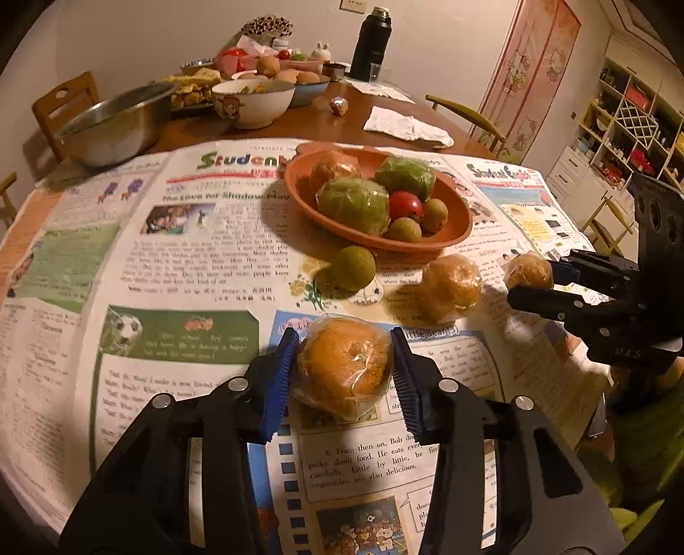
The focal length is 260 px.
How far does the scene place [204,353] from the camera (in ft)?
0.39

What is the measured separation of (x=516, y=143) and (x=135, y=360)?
8.280 ft

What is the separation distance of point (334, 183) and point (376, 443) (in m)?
0.16

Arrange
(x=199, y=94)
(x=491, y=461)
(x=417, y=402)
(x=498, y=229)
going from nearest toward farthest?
(x=417, y=402) → (x=491, y=461) → (x=498, y=229) → (x=199, y=94)

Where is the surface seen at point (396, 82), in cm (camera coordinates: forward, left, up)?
(109.3, -28.4, 99.3)

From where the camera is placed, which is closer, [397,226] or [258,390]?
[258,390]

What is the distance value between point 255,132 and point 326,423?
1.095 ft

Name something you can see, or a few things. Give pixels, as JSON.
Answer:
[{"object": "shallow terracotta-orange oval dish", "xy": [453, 239]}]

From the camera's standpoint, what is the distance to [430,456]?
0.10 metres

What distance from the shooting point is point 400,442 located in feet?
0.36

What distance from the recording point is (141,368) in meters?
0.10

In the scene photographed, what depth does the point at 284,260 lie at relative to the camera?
16.8cm

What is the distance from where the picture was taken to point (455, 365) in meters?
0.14

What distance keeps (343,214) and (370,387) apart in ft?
0.36

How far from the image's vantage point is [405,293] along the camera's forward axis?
0.17 m

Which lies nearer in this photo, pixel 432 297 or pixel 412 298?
pixel 432 297

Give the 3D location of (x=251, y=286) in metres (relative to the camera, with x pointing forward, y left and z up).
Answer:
(0.152, 0.054, -0.008)

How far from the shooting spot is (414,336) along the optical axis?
0.15 meters
